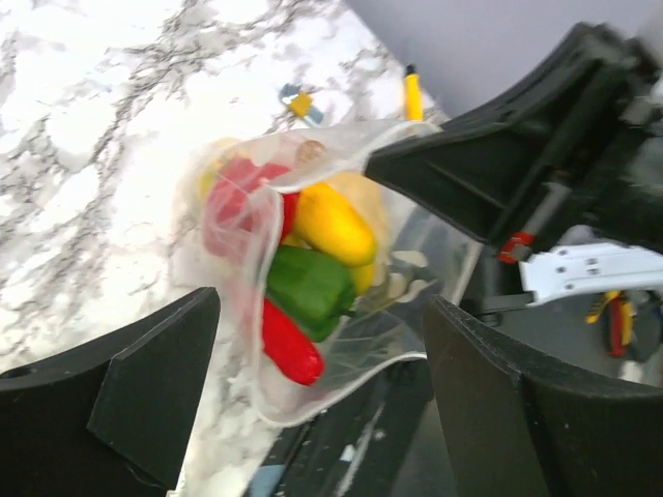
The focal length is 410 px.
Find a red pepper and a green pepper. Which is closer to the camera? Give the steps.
Red pepper: at (293, 352), depth ≈ 28.3 cm
Green pepper: at (309, 285), depth ≈ 32.8 cm
Compare the depths: 28.3 < 32.8
Closer: red pepper
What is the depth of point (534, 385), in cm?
6.8
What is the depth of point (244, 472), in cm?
38.4
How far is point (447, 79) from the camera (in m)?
0.606
